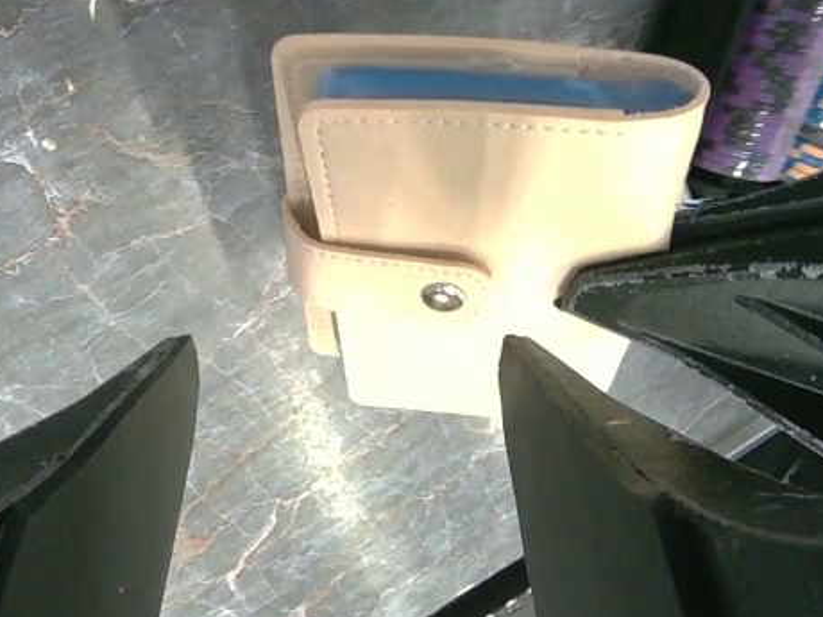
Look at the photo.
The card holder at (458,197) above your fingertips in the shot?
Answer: yes
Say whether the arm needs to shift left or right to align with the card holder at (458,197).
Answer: right
